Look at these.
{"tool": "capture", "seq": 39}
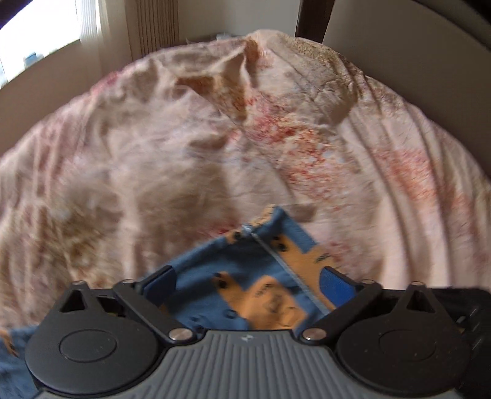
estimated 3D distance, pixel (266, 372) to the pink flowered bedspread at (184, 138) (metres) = 0.252
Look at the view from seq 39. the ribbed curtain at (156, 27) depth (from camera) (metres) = 0.984
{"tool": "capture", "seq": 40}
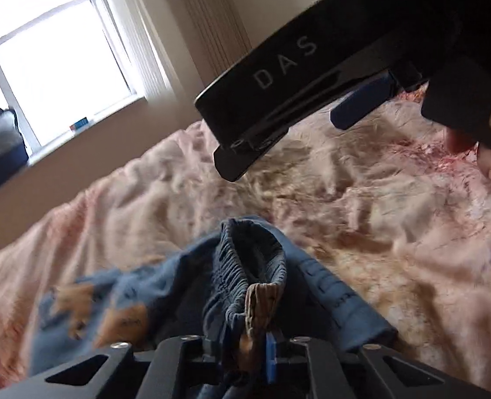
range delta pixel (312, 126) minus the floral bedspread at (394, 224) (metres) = 0.159
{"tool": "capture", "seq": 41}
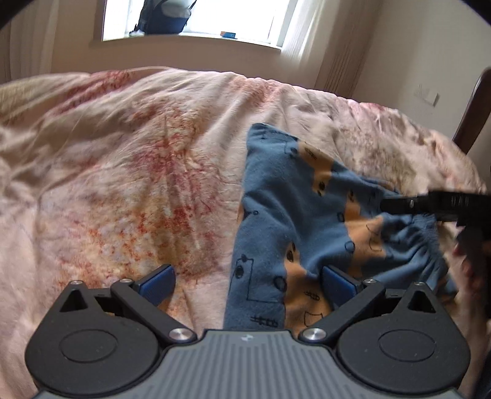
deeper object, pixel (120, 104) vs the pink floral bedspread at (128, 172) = pixel (120, 104)
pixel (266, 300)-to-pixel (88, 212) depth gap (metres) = 0.027
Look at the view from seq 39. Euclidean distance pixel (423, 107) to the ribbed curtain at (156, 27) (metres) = 1.467
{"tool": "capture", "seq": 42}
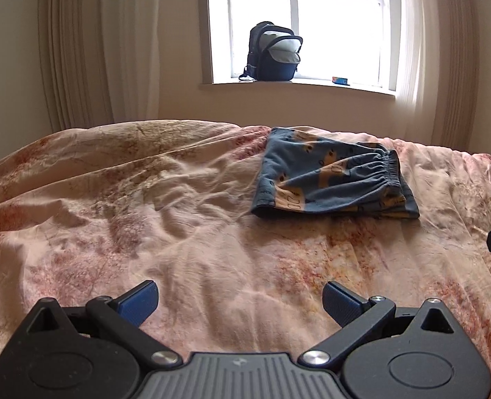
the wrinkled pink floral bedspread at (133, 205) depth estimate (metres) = 0.346
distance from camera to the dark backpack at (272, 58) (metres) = 1.551
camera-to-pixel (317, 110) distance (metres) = 1.623
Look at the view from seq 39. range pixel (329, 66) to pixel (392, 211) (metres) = 0.369
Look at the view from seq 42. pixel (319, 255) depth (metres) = 0.261
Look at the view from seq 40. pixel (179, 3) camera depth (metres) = 1.433
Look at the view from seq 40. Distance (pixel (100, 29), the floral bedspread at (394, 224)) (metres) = 2.536
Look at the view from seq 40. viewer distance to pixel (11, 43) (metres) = 1.675
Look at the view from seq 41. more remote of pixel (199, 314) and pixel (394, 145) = pixel (394, 145)
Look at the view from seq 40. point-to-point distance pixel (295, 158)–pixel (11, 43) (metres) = 2.443
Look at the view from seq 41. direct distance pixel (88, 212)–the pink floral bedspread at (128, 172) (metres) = 0.054
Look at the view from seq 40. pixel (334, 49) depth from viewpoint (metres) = 0.088
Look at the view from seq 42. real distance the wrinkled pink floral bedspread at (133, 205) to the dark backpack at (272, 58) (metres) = 1.583
